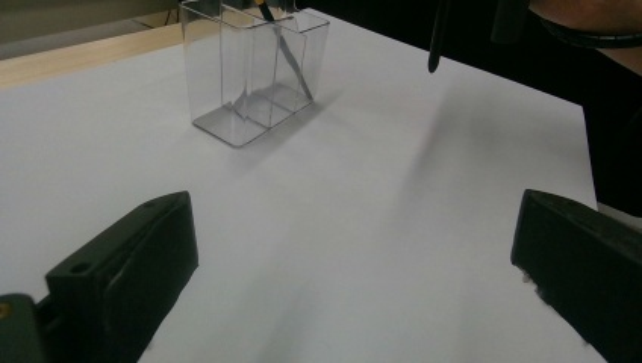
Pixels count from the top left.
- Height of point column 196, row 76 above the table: 50 millimetres
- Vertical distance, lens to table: 179 millimetres
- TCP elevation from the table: 100 millimetres
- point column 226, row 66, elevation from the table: 69 millimetres
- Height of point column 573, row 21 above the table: 133 millimetres
